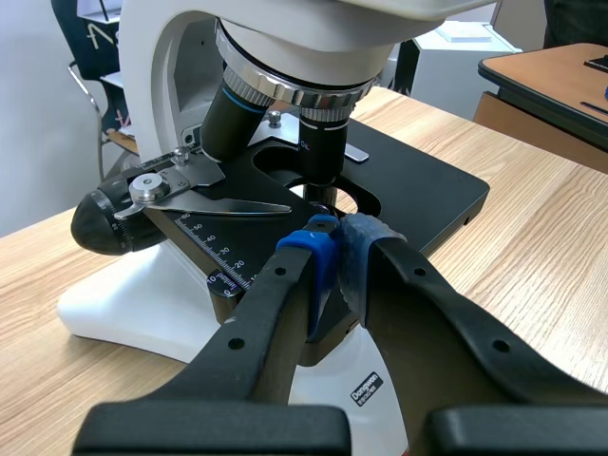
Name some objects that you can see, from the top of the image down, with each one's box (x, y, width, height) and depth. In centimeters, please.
white microscope: [58, 0, 433, 456], 22.8 cm
black chair: [51, 0, 79, 181], 103.6 cm
brown desk: [475, 44, 133, 129], 77.9 cm
brown desk: [0, 89, 608, 367], 42.1 cm

